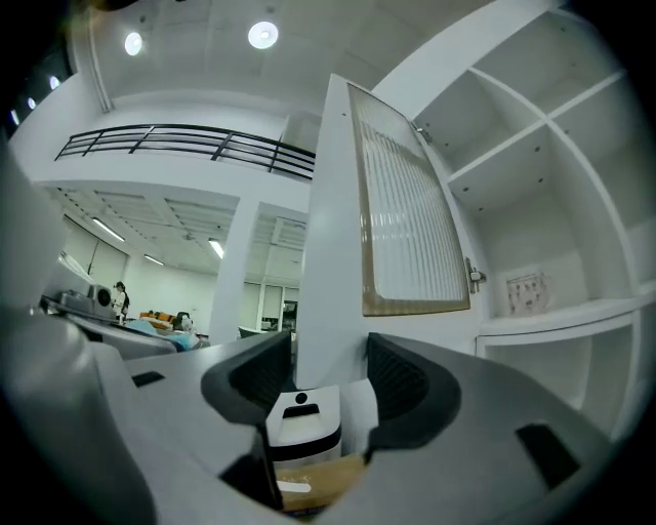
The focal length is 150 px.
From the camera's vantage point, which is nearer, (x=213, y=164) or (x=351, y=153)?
(x=351, y=153)

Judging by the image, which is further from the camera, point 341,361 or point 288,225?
point 288,225

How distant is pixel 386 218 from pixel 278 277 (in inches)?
177.56

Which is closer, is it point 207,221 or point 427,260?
point 427,260

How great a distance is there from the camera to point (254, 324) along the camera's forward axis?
4.630 m

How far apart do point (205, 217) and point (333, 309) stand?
2.833 m

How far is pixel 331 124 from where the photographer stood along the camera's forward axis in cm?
14.1

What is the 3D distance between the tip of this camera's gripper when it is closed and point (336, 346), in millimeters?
19

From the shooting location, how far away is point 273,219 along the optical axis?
78.07 inches

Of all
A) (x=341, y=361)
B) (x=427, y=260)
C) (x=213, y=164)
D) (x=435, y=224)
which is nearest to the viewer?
(x=341, y=361)

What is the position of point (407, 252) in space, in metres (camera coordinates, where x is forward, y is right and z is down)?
(0.153, 0.083, -0.006)

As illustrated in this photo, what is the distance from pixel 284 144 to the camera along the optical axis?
2.053m

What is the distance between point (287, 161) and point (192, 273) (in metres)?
4.010

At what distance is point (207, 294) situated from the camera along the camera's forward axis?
3616mm

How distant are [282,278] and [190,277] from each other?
105.88 inches

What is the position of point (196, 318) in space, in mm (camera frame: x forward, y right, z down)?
(3319, -3612, 1631)

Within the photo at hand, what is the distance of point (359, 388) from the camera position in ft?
2.312

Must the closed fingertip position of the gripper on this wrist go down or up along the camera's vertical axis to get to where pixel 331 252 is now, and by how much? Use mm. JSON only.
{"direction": "up", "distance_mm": 57}

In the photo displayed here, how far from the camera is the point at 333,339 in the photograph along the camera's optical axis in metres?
0.093

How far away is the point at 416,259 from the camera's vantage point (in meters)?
0.157

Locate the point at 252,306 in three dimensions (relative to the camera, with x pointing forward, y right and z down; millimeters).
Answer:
(4735, -2521, 1574)

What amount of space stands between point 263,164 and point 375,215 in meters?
2.317

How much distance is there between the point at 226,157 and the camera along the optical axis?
1.615 m

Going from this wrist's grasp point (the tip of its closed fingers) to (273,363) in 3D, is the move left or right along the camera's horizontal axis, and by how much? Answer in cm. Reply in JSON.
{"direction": "left", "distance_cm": 2.2}

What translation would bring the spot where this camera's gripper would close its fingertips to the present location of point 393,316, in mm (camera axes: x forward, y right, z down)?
(5, 57, -8)

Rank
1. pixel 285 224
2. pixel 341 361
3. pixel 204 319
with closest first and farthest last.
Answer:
1. pixel 341 361
2. pixel 285 224
3. pixel 204 319

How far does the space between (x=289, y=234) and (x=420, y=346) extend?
2.393 m
